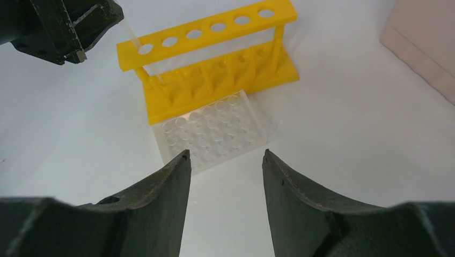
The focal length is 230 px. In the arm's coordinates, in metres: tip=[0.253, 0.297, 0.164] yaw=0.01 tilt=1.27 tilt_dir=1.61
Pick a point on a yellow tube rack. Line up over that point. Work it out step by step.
Yellow tube rack: at (256, 68)
Where the gripper would land: (239, 187)
Offset right in the image ≈ 0.030 m
Offset up in the image ≈ 0.177 m
Image right, in the arm's axes = (cos(yaw), sin(yaw)) = (cos(0.01), sin(0.01)) = (1.000, 0.010)
Image up, in the arm's axes = (-sin(yaw), cos(yaw)) = (-0.010, 1.000)
Move = offset right × image right + offset up × image up = 0.030 × (1.000, 0.010) + 0.177 × (-0.010, 1.000) = (0.028, 0.177) m
Goal = tip + move = (0.253, 0.297) + (0.028, 0.177) = (0.281, 0.474) m
Length of the move = √(0.028² + 0.177²) = 0.179 m
Lined up before the move (within 0.02 m)? 0.179 ≥ 0.02, so no
